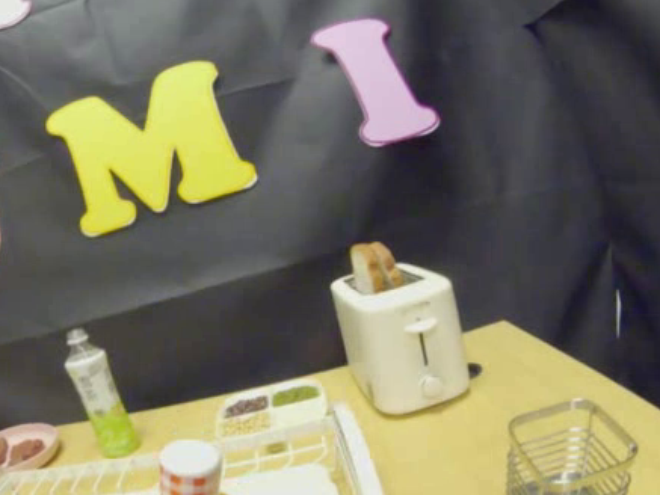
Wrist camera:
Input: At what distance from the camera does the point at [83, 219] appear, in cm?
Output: Roughly 82.6 cm from the viewpoint.
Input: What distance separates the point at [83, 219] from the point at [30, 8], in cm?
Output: They're about 59.7 cm apart.
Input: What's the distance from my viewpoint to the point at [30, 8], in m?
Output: Its depth is about 0.803 m.
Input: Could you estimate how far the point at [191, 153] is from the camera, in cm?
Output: I'd estimate 86.6 cm.
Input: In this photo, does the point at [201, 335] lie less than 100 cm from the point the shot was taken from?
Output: Yes.
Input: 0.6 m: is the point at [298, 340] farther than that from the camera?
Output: Yes.
